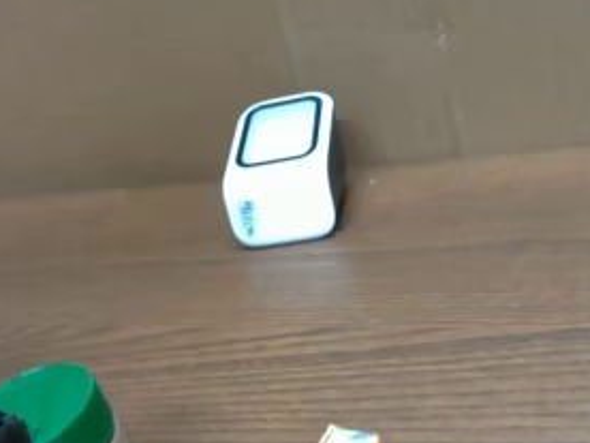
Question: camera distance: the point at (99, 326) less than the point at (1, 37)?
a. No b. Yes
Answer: b.

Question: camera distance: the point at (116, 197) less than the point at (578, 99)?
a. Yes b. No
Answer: b.

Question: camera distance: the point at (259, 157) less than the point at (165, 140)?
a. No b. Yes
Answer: b.

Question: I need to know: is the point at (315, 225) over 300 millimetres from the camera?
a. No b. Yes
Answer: b.

